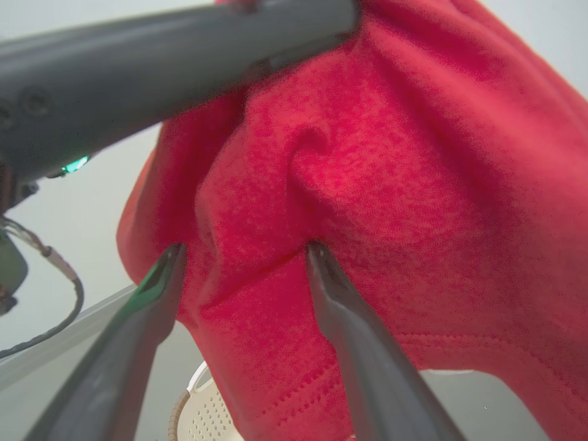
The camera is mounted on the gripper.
nearer the camera, the point at (91, 214) or the point at (353, 334): the point at (353, 334)
proximity winner the point at (143, 297) vs the point at (96, 424): the point at (96, 424)
distance camera to the point at (104, 362): 54mm
the point at (66, 420) depth (from camera): 45mm
the point at (137, 334) z distance from camera: 63mm
